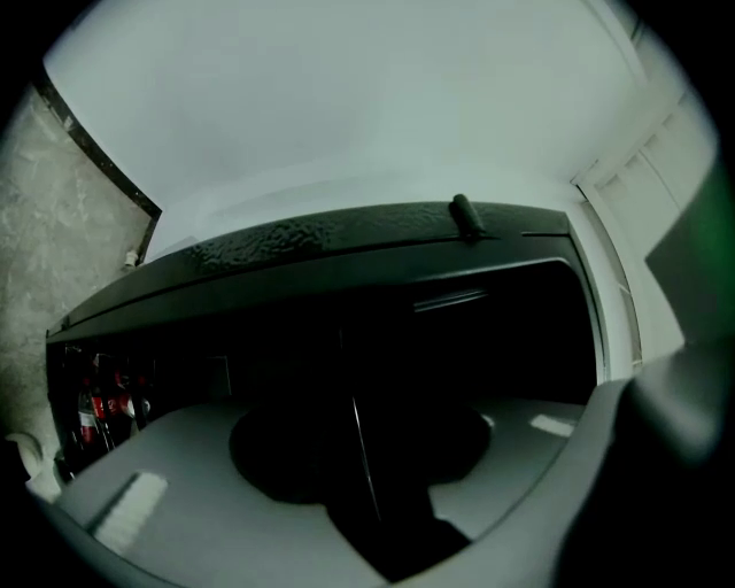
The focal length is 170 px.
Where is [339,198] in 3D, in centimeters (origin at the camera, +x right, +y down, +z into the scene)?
(-8.9, -31.6, 53.6)

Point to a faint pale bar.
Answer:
(448, 301)

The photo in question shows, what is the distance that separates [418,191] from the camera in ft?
1.841

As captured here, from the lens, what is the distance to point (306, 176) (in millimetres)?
525

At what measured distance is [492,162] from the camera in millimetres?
588

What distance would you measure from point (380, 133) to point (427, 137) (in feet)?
0.615

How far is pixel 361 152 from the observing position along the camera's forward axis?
53.6 centimetres

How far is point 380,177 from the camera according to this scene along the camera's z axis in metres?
0.554

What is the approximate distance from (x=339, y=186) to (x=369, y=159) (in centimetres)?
16.5

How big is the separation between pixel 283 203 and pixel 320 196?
132 mm

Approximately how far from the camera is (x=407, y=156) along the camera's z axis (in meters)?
0.559

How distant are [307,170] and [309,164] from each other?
0.027m

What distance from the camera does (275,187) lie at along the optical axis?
1.690 ft

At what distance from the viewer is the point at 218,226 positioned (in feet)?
1.627

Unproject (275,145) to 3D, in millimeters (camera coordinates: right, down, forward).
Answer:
(-305, -495, 439)

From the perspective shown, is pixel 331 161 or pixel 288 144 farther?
pixel 331 161
